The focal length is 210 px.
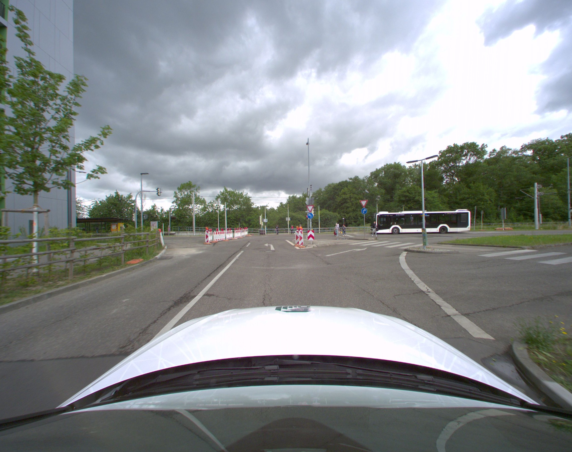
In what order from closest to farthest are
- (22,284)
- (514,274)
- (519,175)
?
1. (22,284)
2. (514,274)
3. (519,175)

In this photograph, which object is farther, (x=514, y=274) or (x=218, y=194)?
(x=218, y=194)

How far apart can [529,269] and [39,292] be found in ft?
46.5

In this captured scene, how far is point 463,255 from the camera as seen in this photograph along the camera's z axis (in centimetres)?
1073

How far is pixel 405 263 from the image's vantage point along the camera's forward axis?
28.2 feet

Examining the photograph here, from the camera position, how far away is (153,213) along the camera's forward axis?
50.5m

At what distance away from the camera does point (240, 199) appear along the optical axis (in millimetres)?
53215

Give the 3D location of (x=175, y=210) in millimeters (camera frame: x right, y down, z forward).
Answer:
(-29986, -3631, 55826)

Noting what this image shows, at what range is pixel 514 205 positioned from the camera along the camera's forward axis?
2106 inches

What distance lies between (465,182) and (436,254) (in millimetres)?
82882

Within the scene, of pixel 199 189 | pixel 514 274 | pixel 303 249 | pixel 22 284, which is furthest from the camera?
pixel 199 189

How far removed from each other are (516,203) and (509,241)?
2768 inches

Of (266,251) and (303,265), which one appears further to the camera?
(266,251)

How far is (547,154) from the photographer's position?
213ft

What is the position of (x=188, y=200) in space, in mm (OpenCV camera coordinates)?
(-24213, -5689, 50873)

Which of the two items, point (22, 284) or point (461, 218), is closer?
point (22, 284)

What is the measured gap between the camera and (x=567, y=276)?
6398 millimetres

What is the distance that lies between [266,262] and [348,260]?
11.8 feet

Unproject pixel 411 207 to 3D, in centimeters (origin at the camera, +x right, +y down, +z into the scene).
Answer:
(2958, -422, 5229)

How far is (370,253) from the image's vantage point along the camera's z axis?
38.6ft

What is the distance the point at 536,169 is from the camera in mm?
58919

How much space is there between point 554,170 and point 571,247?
83.2 meters

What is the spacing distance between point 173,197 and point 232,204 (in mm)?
15923
